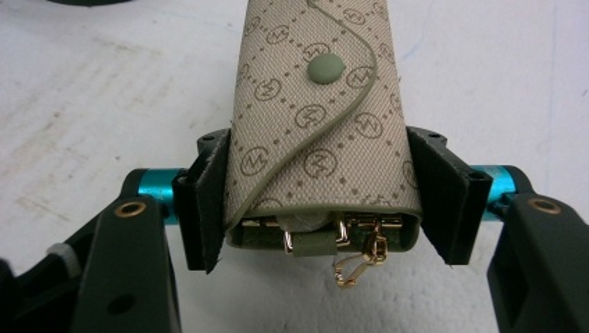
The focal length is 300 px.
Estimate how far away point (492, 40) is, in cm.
17.7
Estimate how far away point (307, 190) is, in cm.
8.2
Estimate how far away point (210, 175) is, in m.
0.082
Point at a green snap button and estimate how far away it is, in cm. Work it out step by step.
Pixel: (325, 67)
Edge pixels: (313, 81), (338, 55)
Apparent size = sqrt((338 - 313)^2 + (81 - 55)^2) = 36 px
Actual size: about 1.2 cm
Distance = focal length * actual size / apparent size = 300 * 1.2 / 36 = 10.0 cm
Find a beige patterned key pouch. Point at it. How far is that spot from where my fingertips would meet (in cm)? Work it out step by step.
Where the fingertips would meet: at (317, 183), depth: about 11.2 cm
Beige patterned key pouch: at (320, 169), depth: about 8.3 cm
Ahead = object depth - fingertip depth = 8.3 - 11.2 = -2.9 cm
Right of the fingertips: about -0.2 cm
Down from the fingertips: about -0.6 cm
Straight-line distance = sqrt(ahead^2 + right^2 + down^2) = sqrt((-2.9)^2 + (-0.2)^2 + (-0.6)^2) = 3.0 cm
